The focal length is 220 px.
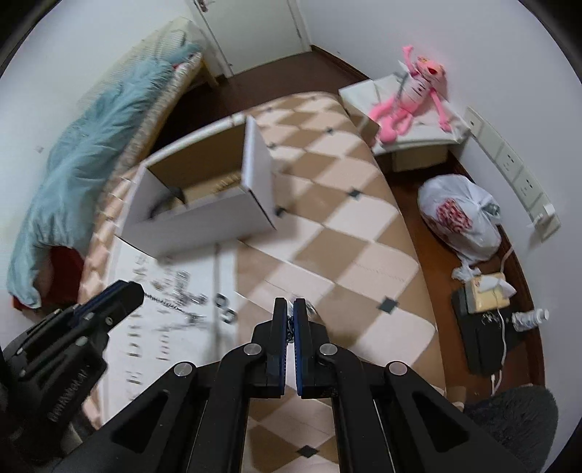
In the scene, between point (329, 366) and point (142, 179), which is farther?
point (142, 179)

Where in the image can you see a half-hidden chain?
(290,328)

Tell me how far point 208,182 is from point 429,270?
0.613 meters

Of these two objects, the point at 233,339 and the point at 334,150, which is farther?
the point at 334,150

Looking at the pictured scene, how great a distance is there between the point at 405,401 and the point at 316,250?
16.7cm

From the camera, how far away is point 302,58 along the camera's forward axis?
159.4cm

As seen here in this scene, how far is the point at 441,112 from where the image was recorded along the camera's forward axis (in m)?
0.509

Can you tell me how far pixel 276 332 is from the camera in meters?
0.090

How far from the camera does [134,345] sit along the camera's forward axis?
21.9cm

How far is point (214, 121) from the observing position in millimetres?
1319

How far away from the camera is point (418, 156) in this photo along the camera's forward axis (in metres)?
0.597

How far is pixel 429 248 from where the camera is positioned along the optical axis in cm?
59.1

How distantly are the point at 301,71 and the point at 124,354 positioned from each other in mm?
1990

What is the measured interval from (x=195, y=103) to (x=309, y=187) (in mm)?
2116

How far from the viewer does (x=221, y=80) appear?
5.922ft

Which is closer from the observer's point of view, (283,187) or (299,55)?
(283,187)

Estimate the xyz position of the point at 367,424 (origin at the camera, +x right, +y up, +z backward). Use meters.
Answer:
(0.021, -0.048, -0.044)

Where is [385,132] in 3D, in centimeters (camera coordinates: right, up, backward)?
(25.4, 30.4, -49.8)
